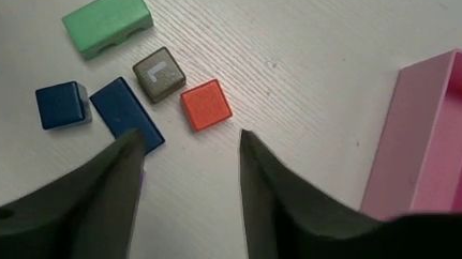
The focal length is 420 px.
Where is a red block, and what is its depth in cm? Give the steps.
Pixel: (206, 108)
Endpoints: (185, 114), (225, 97)
Apparent size = sqrt((225 - 185)**2 + (114 - 97)**2) = 43 px
True size ~ 3.1 cm
Distance = focal length * true size / apparent size = 420 * 3.1 / 43 = 30.3 cm
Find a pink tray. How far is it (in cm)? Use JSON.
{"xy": [459, 149], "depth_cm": 33.6}
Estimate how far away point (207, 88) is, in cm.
30.4
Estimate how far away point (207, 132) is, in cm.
32.9
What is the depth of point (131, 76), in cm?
33.0
